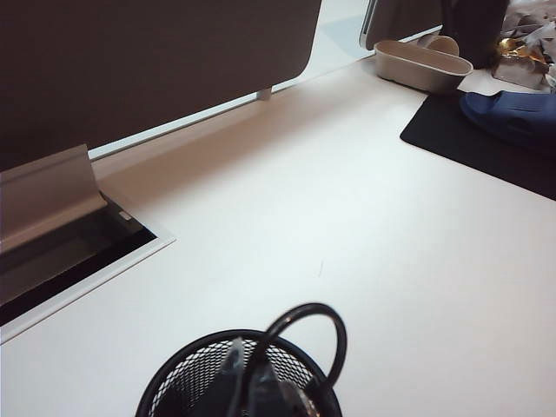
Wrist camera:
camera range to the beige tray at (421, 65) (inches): 29
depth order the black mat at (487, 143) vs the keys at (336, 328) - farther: black mat
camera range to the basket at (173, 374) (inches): 7
